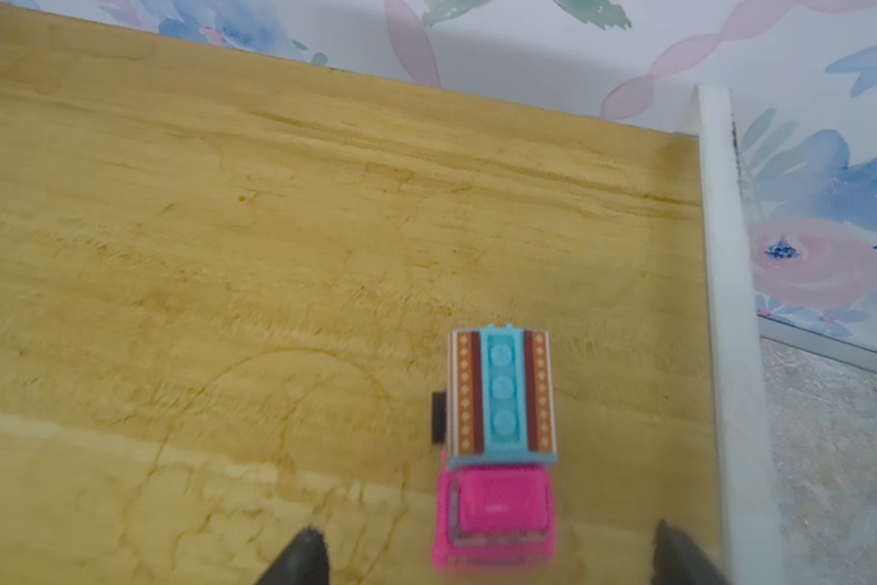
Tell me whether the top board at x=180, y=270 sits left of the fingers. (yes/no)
yes
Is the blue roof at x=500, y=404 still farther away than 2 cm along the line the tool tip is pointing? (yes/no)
yes
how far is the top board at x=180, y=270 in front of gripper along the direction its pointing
That'd be 8.6 cm.
